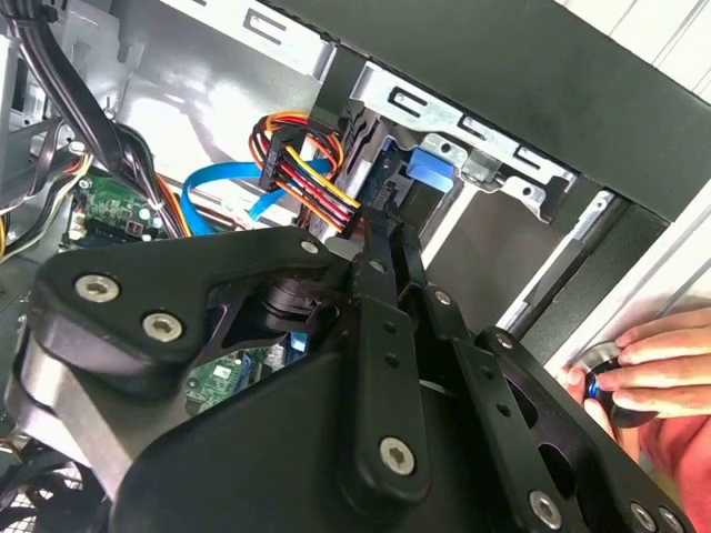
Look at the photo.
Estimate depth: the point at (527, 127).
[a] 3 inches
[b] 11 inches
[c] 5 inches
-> c
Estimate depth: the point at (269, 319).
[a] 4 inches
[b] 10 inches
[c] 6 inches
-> a
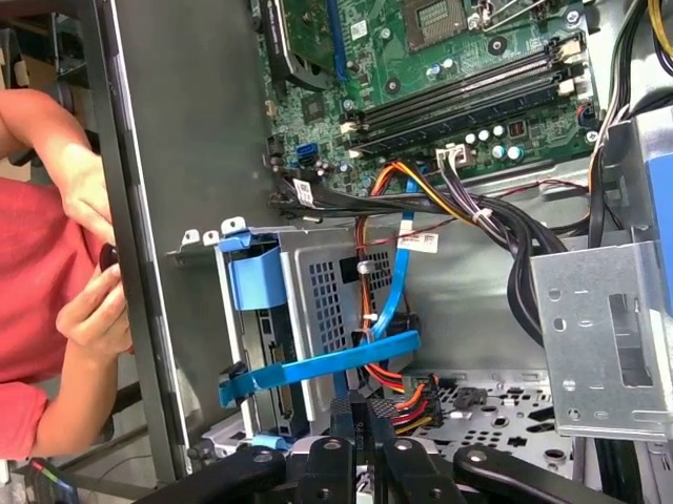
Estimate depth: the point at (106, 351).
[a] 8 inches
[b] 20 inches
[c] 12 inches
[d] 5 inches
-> b
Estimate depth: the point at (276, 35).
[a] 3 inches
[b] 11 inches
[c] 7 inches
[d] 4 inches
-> b
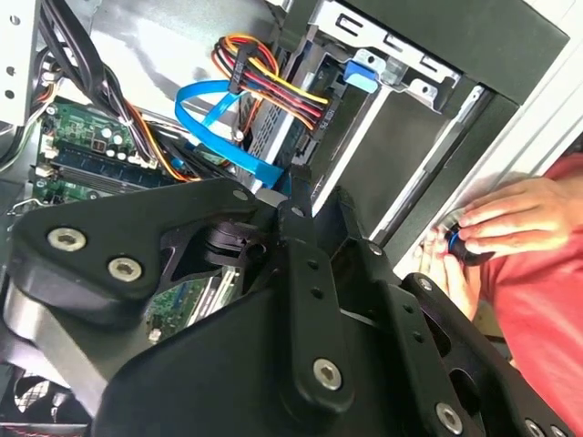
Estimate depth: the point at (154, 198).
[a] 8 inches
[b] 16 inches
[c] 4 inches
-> c
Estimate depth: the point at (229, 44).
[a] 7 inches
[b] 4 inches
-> a
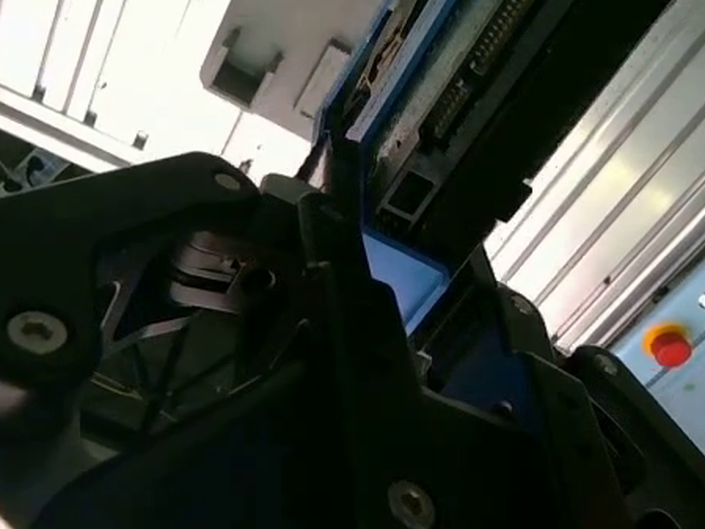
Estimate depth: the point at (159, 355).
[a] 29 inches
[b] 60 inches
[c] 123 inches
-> b
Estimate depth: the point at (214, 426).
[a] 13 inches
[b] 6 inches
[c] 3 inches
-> c
